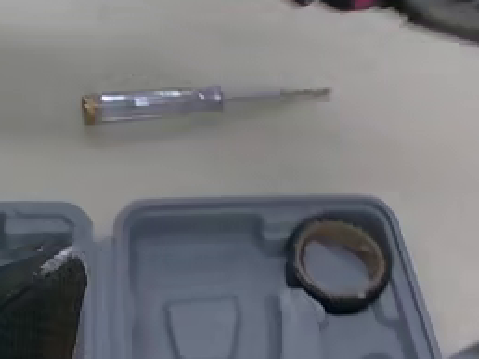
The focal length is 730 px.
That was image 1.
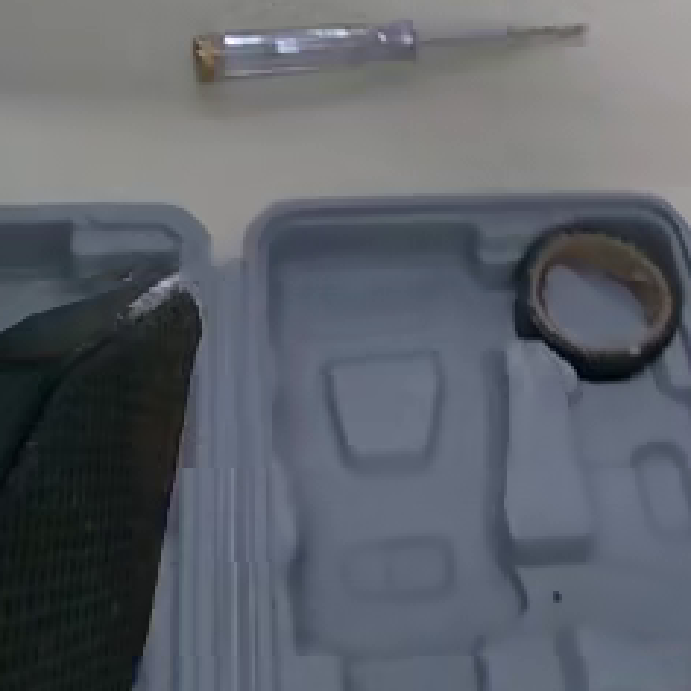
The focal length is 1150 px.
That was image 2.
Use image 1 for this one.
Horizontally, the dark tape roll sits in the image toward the right.
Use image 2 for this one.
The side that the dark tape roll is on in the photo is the right.
